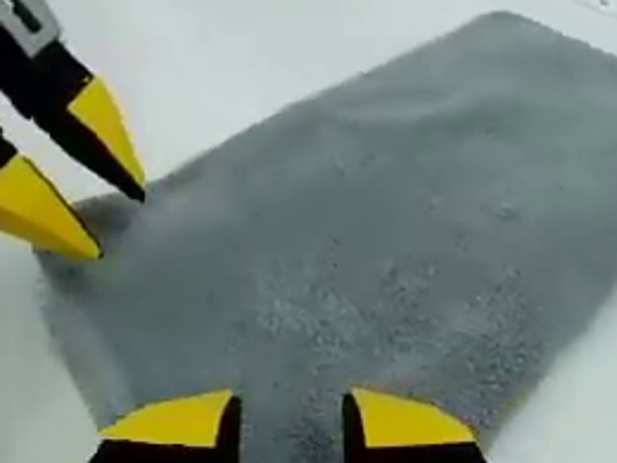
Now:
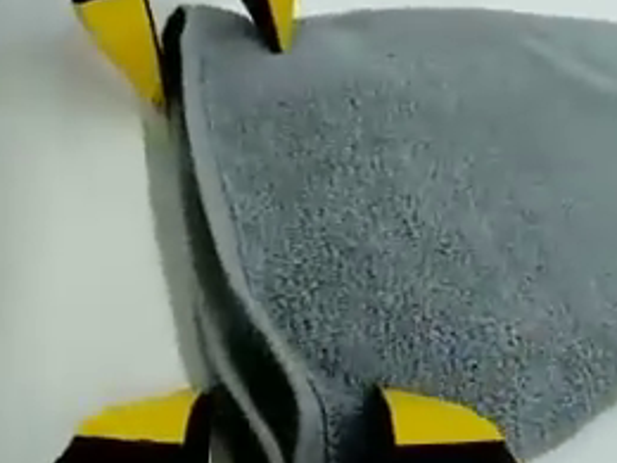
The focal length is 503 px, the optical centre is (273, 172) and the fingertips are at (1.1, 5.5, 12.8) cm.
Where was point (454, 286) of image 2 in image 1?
[333, 365]
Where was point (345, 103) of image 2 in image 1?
[205, 249]
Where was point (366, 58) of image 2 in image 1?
[198, 210]
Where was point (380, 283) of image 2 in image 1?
[266, 391]
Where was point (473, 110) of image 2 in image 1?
[307, 207]
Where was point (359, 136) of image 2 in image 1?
[217, 280]
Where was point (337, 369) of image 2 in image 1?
out of view
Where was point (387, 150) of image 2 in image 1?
[241, 285]
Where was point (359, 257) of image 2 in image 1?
[256, 374]
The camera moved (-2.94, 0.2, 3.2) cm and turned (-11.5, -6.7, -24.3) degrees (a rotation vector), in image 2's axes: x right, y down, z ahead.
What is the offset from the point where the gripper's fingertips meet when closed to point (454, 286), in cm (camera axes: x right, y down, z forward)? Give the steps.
Same point in image 1: (333, 365)
Lens distortion: too large to triangulate
Depth by eye ≈ 14.3 cm
Right of the camera ≈ 5.5 cm
Down from the camera ≈ 3.5 cm
Offset = (right, down, depth) - fingertips = (5.5, 3.5, 14.3) - (1.1, 5.5, 12.8) = (4.4, -2.0, 1.5) cm
If I closed now, would that point be between the fingertips? no
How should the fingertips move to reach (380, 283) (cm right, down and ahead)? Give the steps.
Same point in image 1: (266, 391)
Lens distortion: too large to triangulate
Depth by eye ≈ 14.2 cm
Right of the camera ≈ 3.1 cm
Down from the camera ≈ 3.3 cm
Offset = (right, down, depth) - fingertips = (3.1, 3.3, 14.2) - (1.1, 5.5, 12.8) = (2.0, -2.2, 1.4) cm
If I closed now, would that point be between the fingertips? no
